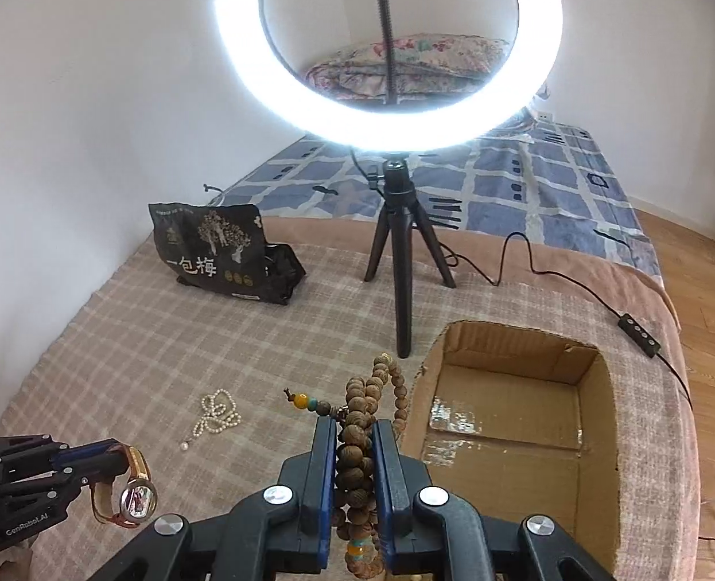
Of the spot at (597, 116) and the spot at (229, 107), the lower depth value goes to the spot at (229, 107).
The spot at (362, 146) sits 0.293 m from the camera.
Seen from the camera, of the spot at (491, 145) and the spot at (297, 538) the further one is the spot at (491, 145).
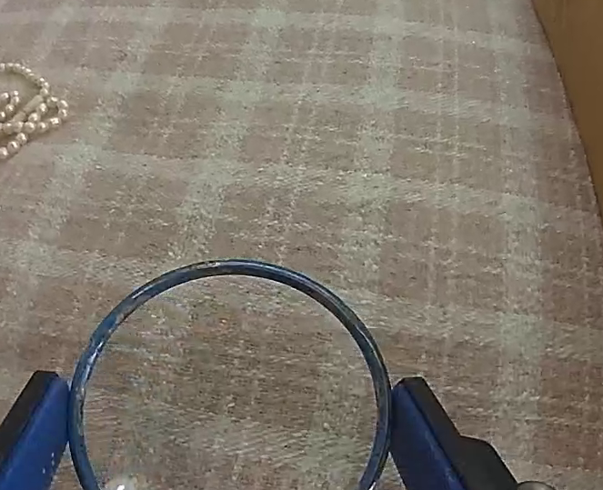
Of the spot at (465, 19) and the spot at (89, 206), the lower depth value goes to the spot at (89, 206).
The spot at (241, 99) sits 0.190 m from the camera.
Seen from the camera, of the spot at (536, 66) and the spot at (60, 301) the further one is the spot at (536, 66).
